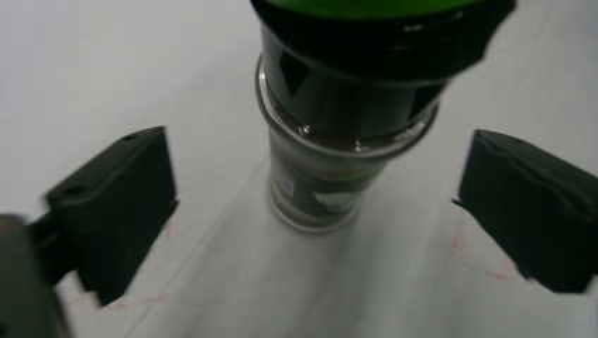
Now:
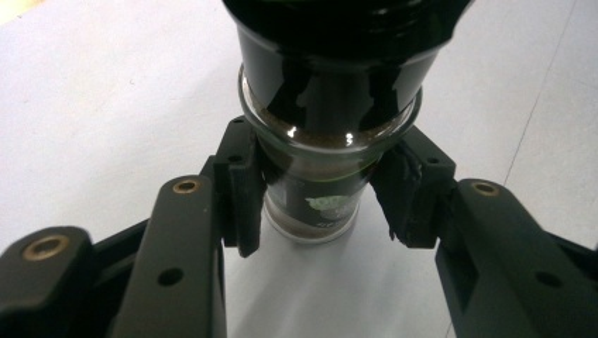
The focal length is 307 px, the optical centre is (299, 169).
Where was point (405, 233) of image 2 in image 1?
on the gripper
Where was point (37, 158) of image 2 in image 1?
out of view
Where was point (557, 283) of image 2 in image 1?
on the gripper
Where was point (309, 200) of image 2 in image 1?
on the gripper
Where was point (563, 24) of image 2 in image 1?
out of view
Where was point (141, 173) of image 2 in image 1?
[68, 15]
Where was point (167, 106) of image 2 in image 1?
out of view
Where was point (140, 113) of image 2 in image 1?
out of view
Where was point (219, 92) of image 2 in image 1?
out of view
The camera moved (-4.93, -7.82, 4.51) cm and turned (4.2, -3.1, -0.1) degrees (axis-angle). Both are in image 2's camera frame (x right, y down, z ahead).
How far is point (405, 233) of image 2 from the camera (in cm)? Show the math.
In image 1: it moves with the camera, so can't triangulate
Depth ≈ 7.7 cm
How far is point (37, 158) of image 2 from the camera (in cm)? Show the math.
In image 1: out of view, so can't triangulate
Depth ≈ 14.6 cm
